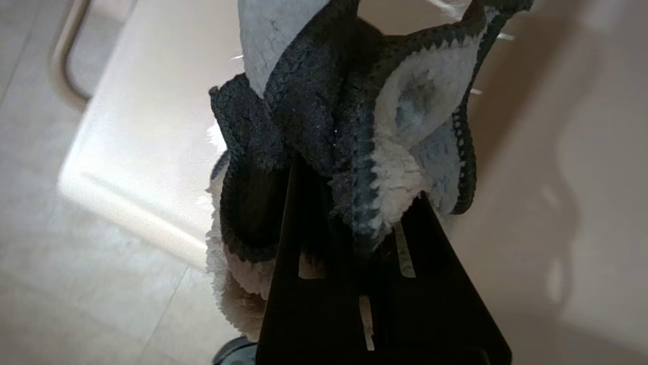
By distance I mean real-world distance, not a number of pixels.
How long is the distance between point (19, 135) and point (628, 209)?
3.808 ft

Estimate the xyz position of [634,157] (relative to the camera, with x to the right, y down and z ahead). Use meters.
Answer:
(0.218, -0.018, 0.310)

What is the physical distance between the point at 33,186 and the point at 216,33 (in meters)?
0.984

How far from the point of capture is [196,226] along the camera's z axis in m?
0.283

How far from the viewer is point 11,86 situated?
971mm

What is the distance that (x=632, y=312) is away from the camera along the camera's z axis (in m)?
0.328

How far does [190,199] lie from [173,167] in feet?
0.077

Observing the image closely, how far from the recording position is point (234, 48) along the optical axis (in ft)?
0.881

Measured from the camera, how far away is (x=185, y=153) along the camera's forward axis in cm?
27.7

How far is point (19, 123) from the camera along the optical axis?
987mm

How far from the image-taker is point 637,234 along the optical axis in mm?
321

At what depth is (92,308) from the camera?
107.6 centimetres

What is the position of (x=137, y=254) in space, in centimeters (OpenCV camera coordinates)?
(-45.6, 17.5, 105.2)

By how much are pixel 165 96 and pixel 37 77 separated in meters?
0.915

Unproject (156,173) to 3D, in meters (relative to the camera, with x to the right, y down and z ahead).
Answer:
(-0.109, -0.006, 0.277)

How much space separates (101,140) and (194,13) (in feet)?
0.330

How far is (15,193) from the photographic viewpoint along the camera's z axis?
101.7 cm

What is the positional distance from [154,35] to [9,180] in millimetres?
993
